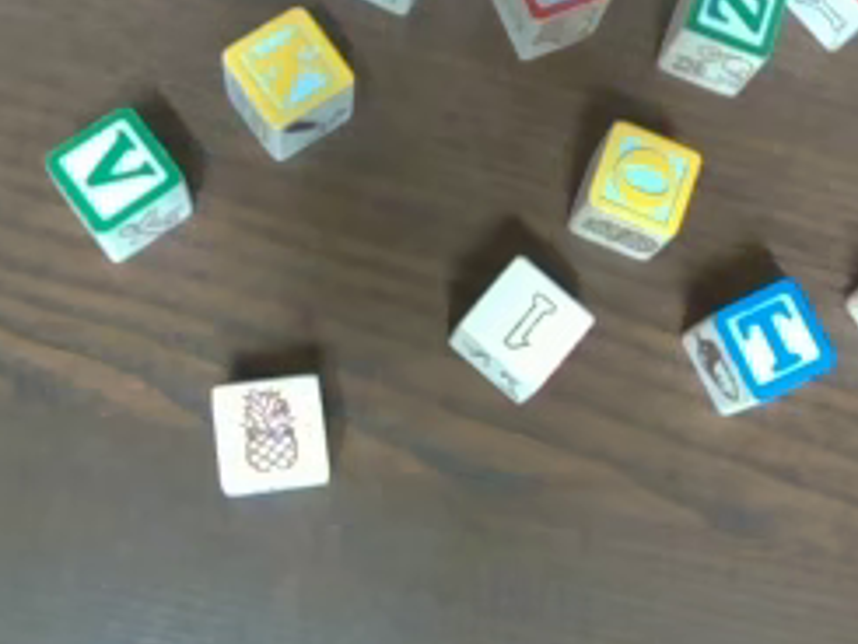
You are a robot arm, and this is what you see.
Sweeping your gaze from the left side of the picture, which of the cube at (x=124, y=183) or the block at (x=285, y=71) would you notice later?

The block

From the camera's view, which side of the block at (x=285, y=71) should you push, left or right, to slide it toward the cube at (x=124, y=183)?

Right

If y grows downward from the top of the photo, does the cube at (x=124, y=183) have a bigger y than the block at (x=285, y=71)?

Yes

